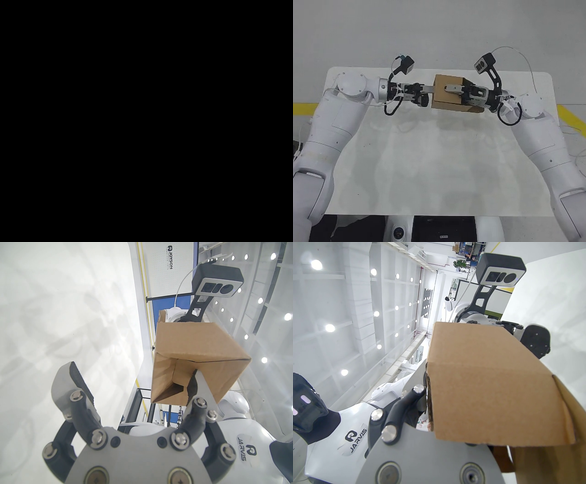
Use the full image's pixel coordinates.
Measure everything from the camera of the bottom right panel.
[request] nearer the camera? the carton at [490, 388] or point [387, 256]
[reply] The carton at [490, 388].
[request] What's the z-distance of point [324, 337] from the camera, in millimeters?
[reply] 3226 millimeters.
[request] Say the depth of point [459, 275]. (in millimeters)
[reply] 4689 millimeters.
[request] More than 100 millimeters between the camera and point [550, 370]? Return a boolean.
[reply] True
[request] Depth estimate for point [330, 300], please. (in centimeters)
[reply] 307.4 centimeters.
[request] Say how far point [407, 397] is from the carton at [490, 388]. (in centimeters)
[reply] 5.3 centimeters.
